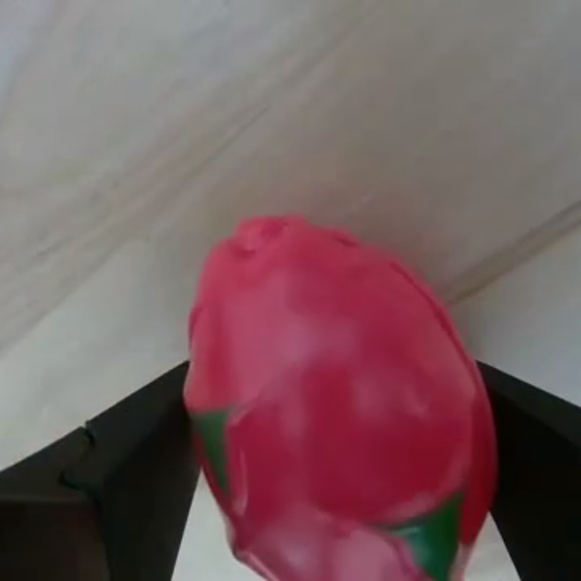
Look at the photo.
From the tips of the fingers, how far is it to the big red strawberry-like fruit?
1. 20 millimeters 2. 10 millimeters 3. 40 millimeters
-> 3.
